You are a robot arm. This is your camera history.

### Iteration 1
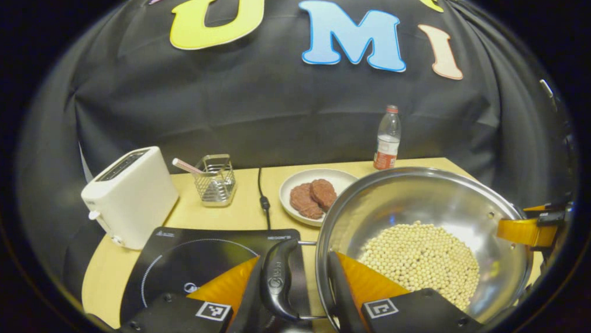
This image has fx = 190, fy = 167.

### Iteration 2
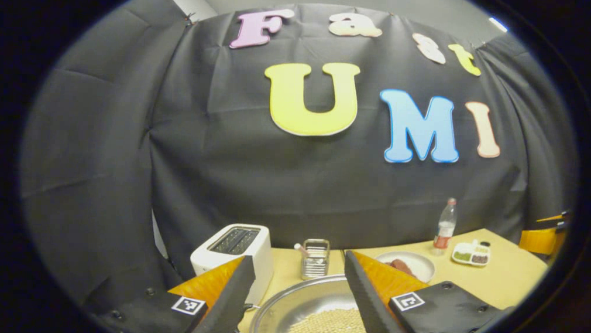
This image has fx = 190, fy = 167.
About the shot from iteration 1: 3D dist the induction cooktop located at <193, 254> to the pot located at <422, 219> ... 14.4 inches
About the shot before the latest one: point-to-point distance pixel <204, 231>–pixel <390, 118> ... 20.3 inches
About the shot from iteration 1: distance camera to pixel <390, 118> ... 17.1 inches
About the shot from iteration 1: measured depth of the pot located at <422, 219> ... 9.1 inches
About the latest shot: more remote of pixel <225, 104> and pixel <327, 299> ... pixel <225, 104>
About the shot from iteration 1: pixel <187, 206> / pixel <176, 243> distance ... 8.0 inches
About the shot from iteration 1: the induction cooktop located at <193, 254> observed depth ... 9.2 inches
